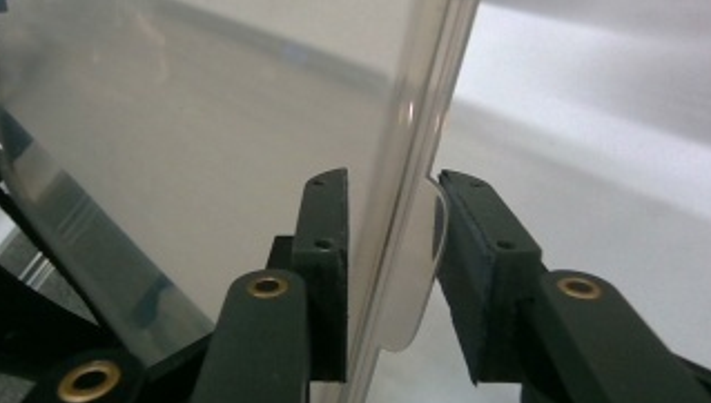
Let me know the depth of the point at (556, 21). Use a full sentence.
Along the camera's viewing axis, the point at (556, 21) is 168 mm out.
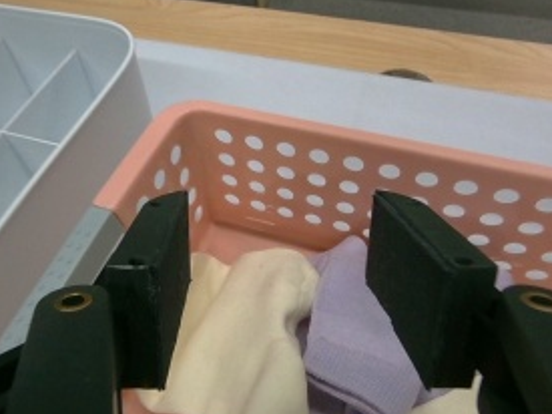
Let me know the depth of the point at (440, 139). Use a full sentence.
Along the camera's viewing axis, the point at (440, 139) is 287 mm out.
